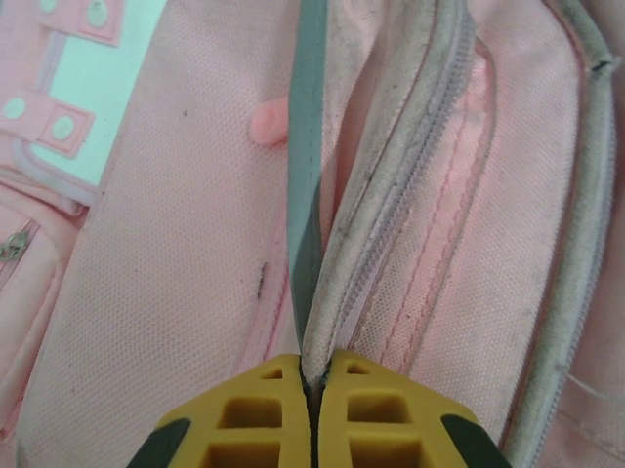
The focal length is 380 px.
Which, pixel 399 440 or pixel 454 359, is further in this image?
pixel 454 359

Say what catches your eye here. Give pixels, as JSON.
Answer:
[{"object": "slim grey-green strip", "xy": [306, 175]}]

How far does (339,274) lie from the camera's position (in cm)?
8.3

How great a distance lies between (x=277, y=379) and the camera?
76mm

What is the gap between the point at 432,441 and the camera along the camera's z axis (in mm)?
56

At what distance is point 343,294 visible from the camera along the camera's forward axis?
0.08m

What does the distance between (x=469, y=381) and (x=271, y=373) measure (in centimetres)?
5.6

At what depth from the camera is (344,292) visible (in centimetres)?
8.3

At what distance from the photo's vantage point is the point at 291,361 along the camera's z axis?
86 millimetres

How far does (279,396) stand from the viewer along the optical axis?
0.229 feet

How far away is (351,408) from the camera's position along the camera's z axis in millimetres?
69

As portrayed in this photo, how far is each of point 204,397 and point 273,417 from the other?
0.01 metres

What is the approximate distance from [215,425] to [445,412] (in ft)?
0.12

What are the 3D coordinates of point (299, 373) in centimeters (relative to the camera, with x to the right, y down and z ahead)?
(-0.2, 2.9, 7.8)

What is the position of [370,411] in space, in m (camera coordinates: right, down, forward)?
(0.012, 0.034, 0.072)
